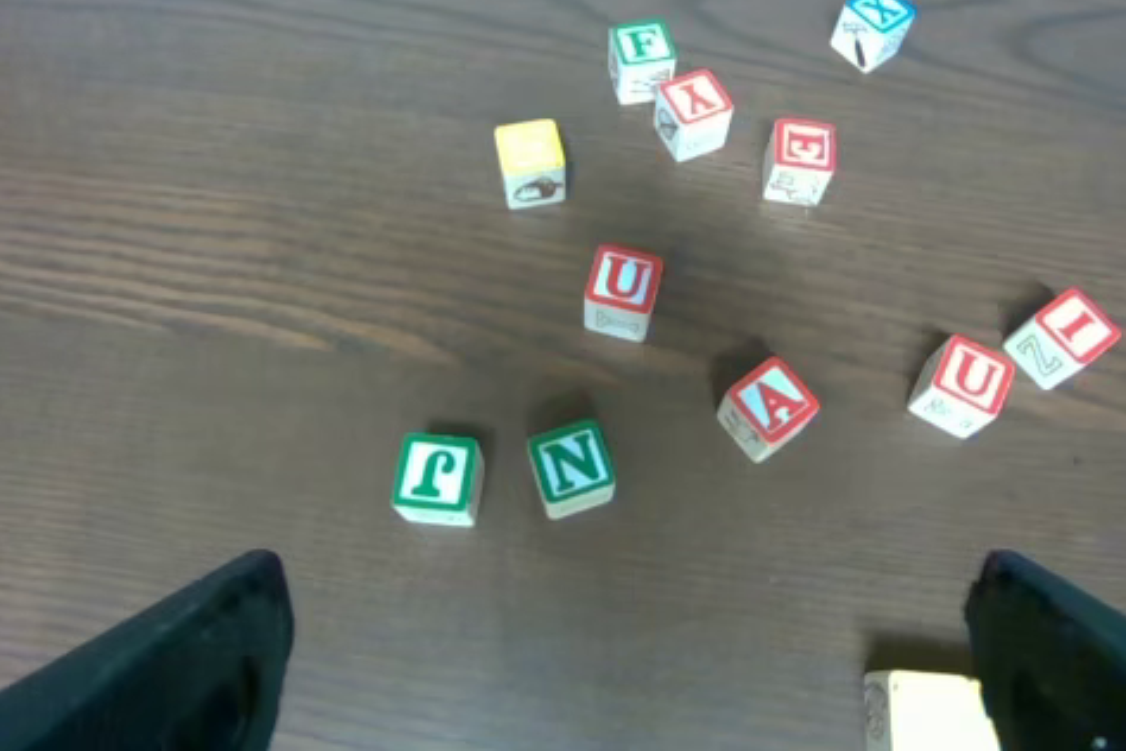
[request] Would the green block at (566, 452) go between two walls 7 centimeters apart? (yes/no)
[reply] Yes.
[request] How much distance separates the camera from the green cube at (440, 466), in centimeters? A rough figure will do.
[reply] Somewhere near 31 centimeters.
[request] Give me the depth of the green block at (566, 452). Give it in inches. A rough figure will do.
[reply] 12 inches, roughly.
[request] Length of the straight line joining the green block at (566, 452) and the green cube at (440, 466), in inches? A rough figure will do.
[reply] Around 2 inches.
